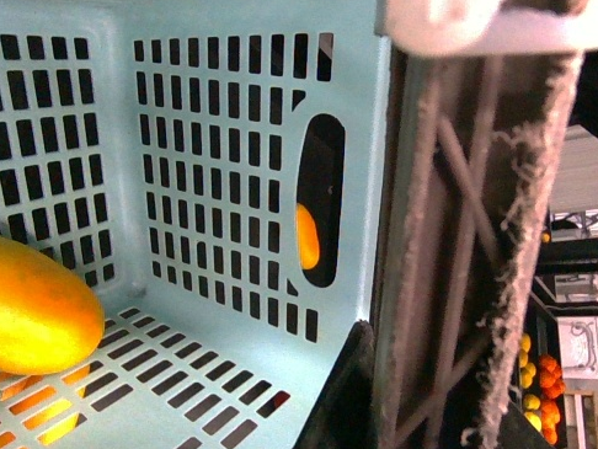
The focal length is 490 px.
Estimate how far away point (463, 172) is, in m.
0.061
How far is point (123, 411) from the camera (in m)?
0.278
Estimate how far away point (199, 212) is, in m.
0.320
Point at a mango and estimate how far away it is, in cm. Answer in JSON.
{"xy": [17, 305], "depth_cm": 24.7}
